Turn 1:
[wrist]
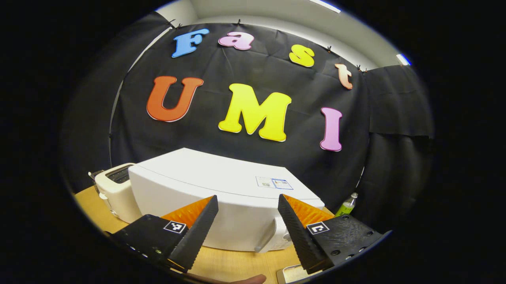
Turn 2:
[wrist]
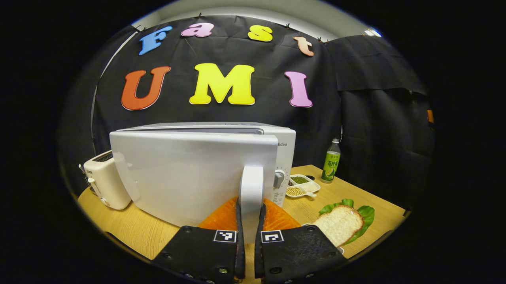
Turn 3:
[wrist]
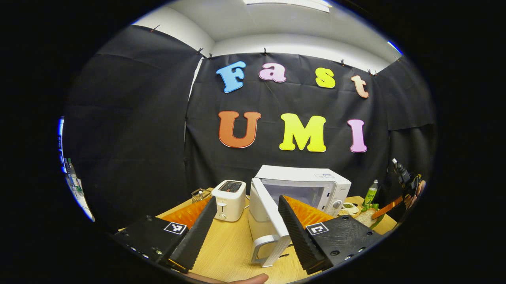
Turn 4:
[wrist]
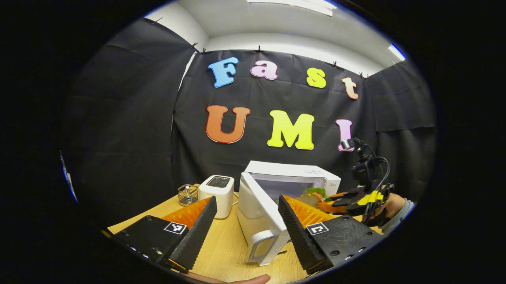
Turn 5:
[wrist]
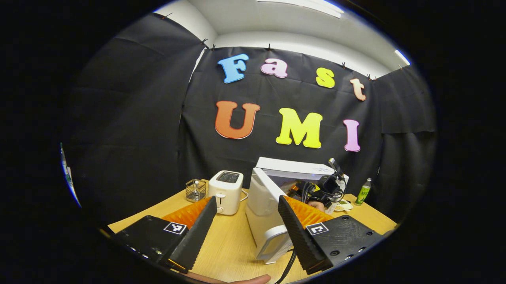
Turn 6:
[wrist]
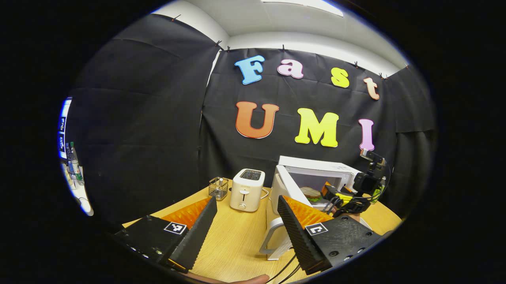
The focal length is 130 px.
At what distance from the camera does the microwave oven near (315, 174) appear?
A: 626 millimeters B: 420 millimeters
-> B
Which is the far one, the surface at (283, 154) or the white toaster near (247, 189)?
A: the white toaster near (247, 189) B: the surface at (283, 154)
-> B
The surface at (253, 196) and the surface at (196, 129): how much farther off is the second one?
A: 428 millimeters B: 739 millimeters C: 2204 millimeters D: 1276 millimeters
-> A
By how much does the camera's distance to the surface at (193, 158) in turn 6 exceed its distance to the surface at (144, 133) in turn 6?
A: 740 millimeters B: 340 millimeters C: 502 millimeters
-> B
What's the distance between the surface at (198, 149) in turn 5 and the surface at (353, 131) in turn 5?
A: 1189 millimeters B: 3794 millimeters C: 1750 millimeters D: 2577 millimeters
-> A
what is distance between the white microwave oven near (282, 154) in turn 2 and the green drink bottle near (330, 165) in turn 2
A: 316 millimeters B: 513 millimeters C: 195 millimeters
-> A
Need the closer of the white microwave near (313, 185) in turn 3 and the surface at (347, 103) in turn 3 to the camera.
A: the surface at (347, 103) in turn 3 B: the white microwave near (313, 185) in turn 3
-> B
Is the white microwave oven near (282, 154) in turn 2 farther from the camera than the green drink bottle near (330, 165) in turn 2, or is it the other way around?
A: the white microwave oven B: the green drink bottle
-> B
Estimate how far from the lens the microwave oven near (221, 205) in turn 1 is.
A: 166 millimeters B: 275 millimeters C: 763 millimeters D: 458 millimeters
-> A
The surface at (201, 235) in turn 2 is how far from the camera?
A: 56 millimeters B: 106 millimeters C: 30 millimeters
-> A
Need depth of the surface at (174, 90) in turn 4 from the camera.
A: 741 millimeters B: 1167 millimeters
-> A
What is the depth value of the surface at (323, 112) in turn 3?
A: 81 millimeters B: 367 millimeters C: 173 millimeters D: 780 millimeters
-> D
